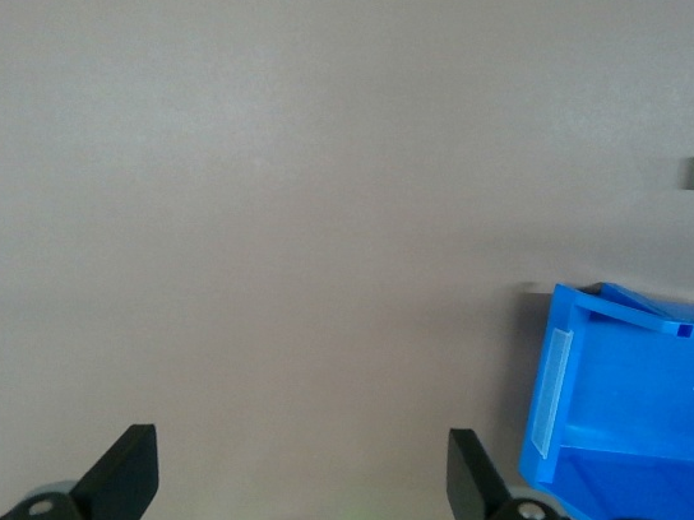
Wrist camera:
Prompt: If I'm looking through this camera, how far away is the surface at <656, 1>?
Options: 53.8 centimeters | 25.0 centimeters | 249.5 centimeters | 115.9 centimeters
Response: 53.8 centimeters

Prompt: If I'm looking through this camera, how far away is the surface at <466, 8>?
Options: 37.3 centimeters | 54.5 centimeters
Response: 54.5 centimeters

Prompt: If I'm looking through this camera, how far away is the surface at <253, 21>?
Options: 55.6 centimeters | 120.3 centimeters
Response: 55.6 centimeters

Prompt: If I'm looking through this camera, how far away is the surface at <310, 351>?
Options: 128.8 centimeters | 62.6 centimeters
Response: 62.6 centimeters

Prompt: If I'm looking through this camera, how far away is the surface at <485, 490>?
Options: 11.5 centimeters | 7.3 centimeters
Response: 11.5 centimeters

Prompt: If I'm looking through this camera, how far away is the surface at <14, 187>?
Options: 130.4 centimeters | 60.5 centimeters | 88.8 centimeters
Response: 60.5 centimeters

